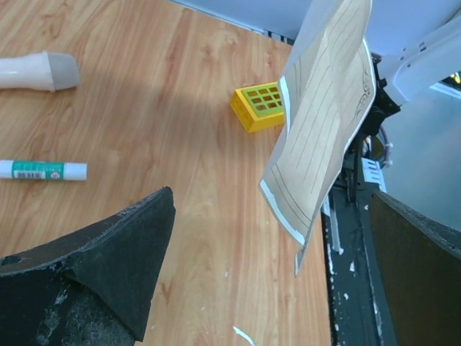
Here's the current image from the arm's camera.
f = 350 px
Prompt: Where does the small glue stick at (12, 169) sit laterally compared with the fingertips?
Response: Left by 27.3cm.

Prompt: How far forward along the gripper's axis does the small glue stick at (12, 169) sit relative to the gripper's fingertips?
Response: 13.4cm.

